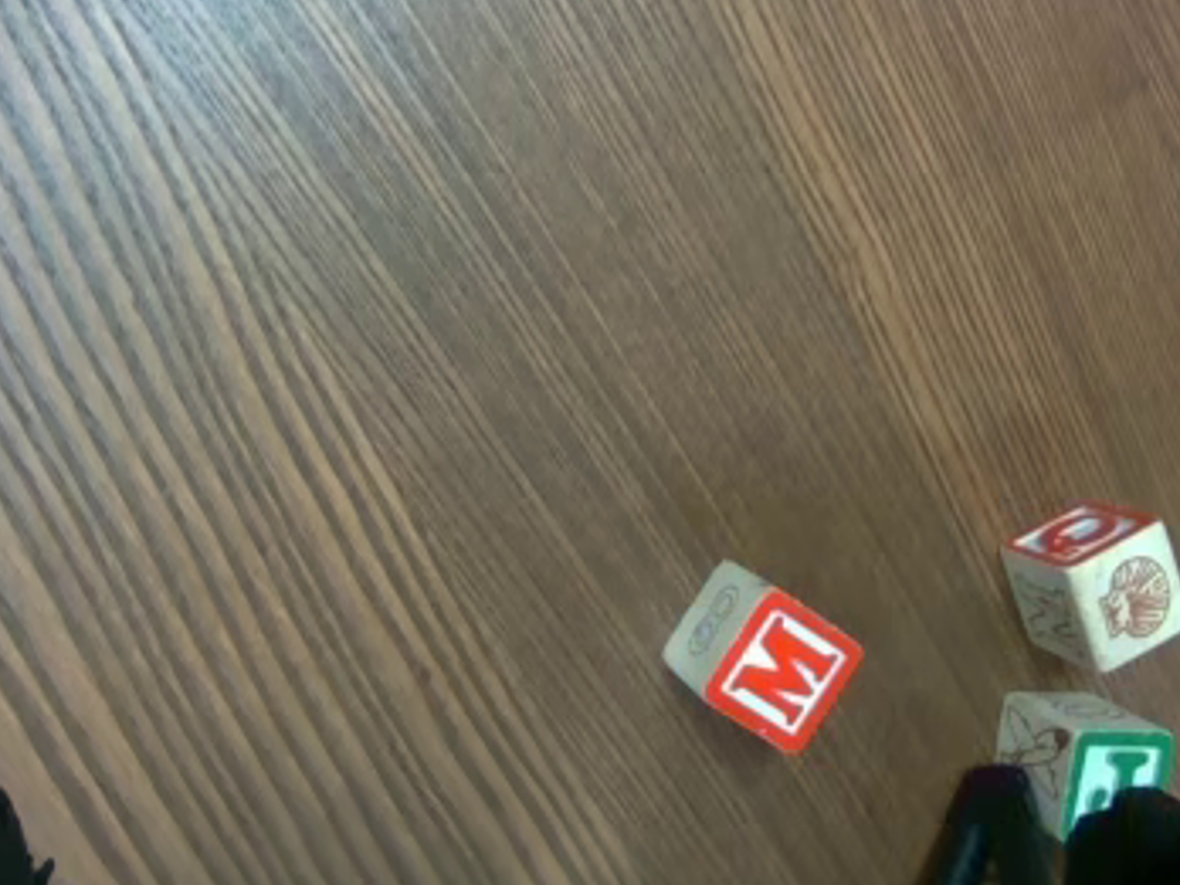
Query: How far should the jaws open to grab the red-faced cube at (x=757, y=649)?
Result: Looks like 4.0 cm.
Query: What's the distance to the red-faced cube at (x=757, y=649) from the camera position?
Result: Its depth is about 25.1 cm.
